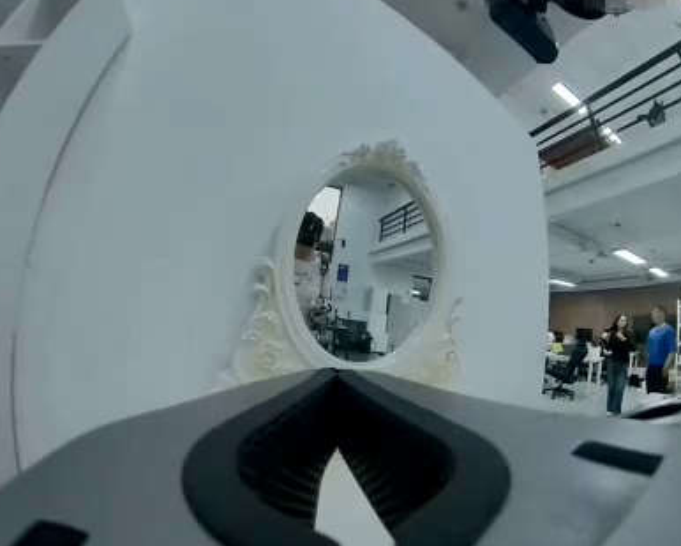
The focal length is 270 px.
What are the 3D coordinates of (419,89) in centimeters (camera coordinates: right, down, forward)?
(31.7, -72.3, 88.9)

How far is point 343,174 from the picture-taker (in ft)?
2.399

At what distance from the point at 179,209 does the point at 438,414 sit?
746mm

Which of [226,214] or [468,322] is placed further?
[468,322]

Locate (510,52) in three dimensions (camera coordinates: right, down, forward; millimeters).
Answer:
(2986, -3719, 3217)

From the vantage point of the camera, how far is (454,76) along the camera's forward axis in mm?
970

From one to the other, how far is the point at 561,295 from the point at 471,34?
20.099 feet

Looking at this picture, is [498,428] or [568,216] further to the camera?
[568,216]

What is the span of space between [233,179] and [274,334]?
429 mm

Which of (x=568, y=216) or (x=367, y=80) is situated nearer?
(x=367, y=80)

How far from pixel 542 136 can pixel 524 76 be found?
61.41 inches

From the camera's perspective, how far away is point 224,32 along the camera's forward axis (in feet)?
2.210

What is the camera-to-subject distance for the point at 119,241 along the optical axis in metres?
0.578

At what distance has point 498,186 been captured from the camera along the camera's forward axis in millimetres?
972

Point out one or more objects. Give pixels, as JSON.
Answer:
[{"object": "mirror", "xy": [364, 274]}]

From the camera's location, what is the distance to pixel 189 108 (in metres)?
0.640

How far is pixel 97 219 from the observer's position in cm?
56.0

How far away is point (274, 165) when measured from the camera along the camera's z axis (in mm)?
706
